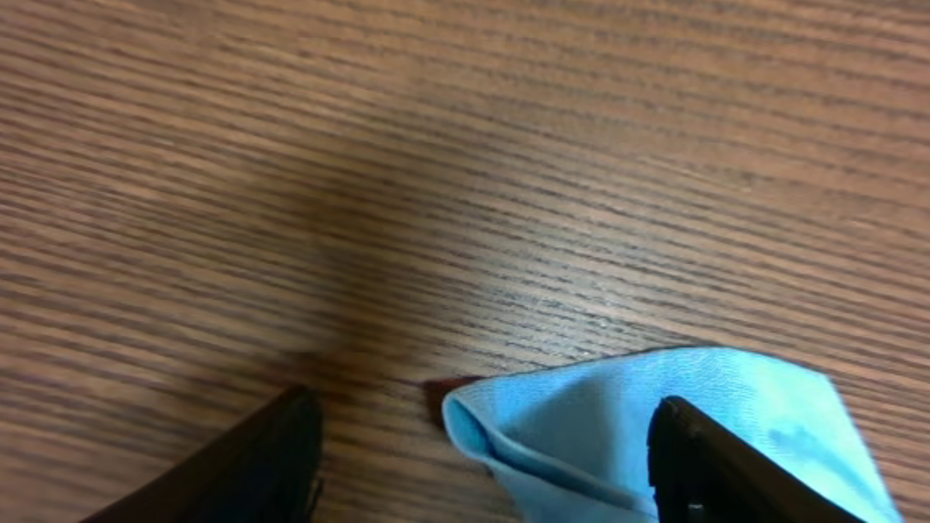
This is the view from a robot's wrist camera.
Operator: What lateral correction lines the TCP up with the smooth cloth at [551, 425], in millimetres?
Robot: 14 mm to the right
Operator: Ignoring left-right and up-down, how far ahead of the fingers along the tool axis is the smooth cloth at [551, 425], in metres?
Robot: Approx. 0.011 m
